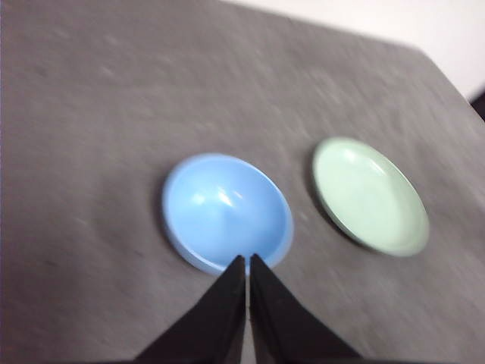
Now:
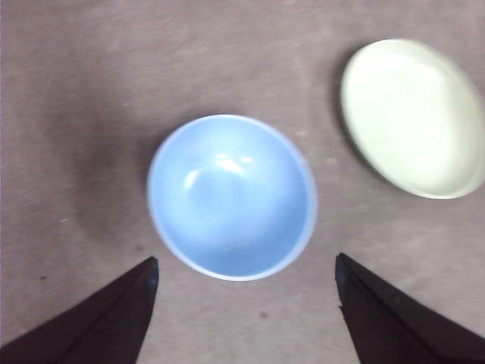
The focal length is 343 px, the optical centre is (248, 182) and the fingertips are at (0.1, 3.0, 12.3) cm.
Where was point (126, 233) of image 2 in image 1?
[132, 242]
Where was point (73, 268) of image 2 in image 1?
[82, 261]
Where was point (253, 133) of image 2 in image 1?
[247, 175]
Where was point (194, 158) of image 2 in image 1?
[200, 189]
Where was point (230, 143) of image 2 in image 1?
[229, 181]
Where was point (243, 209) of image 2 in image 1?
[230, 234]
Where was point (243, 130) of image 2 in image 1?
[240, 171]
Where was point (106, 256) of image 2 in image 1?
[112, 256]
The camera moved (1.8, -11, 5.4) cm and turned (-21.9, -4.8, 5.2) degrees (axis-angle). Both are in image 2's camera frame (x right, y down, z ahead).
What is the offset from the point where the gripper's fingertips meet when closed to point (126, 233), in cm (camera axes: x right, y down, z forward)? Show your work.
Same point in image 1: (132, 242)
Lens distortion: small
Corrected for the turn = (132, 242) rotated by (21.9, 4.8, -5.2) degrees = (163, 118)
Shift in y = 118 − 233 = -115 px
Pixels from centre = 118 − 182 = -64 px
Depth = (focal length × move down − pixels from centre × move ahead) / shift = (343 × (-11) − (-64) × 5.4) / (-115) = (-3773 − (-345.6)) / (-115) = -3427.4 / (-115) = 29.8 cm
Right of the camera ≈ -10.4 cm
Down from the camera ≈ 4.4 cm
From the fingertips = (right, down, depth) − fingertips = (-10.4, 4.4, 29.8) − (0.1, 3.0, 12.3) = (-10.5, 1.4, 17.5) cm
Would closing now pinch that exact spot? no
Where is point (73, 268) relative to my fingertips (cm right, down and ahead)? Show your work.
Same point in image 1: (82, 261)
Lens distortion: small
Corrected for the turn = (82, 261) rotated by (21.9, 4.8, -5.2) degrees = (121, 141)
Shift in y = 141 − 268 = -127 px
Pixels from centre = 141 − 182 = -41 px
Depth = (focal length × move down − pixels from centre × move ahead) / shift = (343 × (-11) − (-41) × 5.4) / (-127) = (-3773 − (-221.4)) / (-127) = -3551.6 / (-127) = 28.0 cm
Right of the camera ≈ -14.1 cm
Down from the camera ≈ 6.9 cm
From the fingertips = (right, down, depth) − fingertips = (-14.1, 6.9, 28.0) − (0.1, 3.0, 12.3) = (-14.2, 3.9, 15.7) cm
Would closing now pinch that exact spot? no
